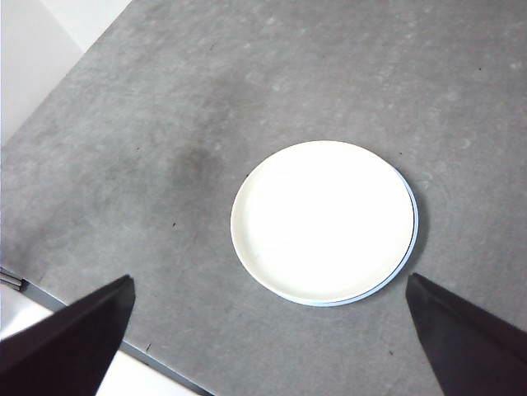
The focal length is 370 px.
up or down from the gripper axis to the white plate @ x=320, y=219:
down
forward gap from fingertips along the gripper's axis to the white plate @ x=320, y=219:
11.8in
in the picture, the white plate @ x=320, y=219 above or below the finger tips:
above
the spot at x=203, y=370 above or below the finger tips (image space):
below
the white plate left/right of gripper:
right
